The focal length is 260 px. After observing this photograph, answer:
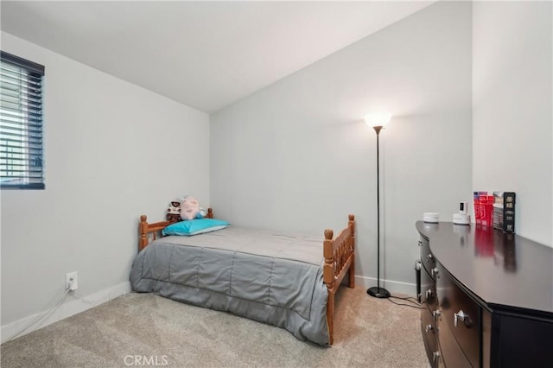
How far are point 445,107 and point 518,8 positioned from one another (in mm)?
967

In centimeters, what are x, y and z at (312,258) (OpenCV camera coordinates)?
(27, 56, 194)

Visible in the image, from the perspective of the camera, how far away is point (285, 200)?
9.95 ft

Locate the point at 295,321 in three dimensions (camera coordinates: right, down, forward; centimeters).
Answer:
(14, 97, 180)

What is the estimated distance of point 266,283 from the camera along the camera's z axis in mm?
1947

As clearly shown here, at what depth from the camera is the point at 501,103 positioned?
1705 mm

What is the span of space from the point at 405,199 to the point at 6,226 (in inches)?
124

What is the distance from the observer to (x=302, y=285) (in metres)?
1.82

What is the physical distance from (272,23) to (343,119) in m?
1.18

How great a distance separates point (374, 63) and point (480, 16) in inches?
34.2

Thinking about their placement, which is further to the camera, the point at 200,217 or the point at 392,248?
the point at 200,217

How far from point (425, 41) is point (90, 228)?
348 centimetres

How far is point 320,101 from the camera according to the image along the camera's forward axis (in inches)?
113

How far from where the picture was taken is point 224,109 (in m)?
3.42

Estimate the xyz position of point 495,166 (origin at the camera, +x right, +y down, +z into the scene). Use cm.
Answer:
(155, -13, 181)

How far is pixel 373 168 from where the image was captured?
2.63 meters

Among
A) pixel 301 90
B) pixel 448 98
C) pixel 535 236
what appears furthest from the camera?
pixel 301 90

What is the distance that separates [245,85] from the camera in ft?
9.82

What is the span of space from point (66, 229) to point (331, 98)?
2723 mm

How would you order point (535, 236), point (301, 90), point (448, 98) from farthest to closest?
point (301, 90) > point (448, 98) > point (535, 236)

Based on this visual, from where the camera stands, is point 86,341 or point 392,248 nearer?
point 86,341

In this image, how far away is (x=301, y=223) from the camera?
9.69 feet

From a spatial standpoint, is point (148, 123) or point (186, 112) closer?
point (148, 123)
